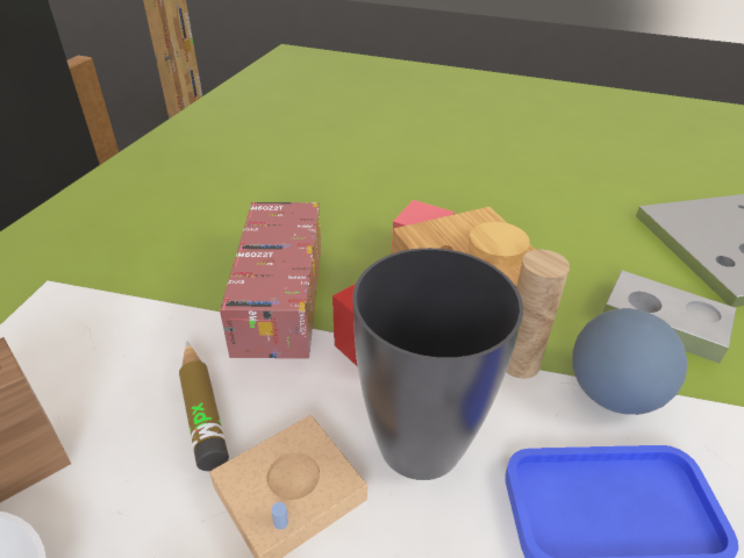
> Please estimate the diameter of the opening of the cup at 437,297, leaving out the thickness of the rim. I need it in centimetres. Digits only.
8
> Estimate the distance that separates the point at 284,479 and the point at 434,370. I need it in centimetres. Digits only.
13
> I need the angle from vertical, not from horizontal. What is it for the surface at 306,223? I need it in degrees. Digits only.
90
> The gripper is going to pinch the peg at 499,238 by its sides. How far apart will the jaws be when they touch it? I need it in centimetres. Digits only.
4
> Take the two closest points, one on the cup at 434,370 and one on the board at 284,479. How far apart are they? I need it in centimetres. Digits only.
2
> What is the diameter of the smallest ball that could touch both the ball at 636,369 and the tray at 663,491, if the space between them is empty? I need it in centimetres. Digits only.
2
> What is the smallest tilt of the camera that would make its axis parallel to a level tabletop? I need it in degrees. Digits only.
39
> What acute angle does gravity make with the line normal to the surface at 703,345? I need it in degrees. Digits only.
89
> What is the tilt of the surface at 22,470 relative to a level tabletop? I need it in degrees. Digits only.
90
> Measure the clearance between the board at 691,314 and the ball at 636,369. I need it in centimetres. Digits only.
4
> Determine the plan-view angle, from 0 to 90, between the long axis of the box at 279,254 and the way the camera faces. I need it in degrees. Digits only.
1
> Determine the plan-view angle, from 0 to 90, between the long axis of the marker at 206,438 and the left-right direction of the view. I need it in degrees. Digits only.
68
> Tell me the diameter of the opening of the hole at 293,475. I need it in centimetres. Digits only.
3
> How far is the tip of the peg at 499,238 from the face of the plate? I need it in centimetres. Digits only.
1
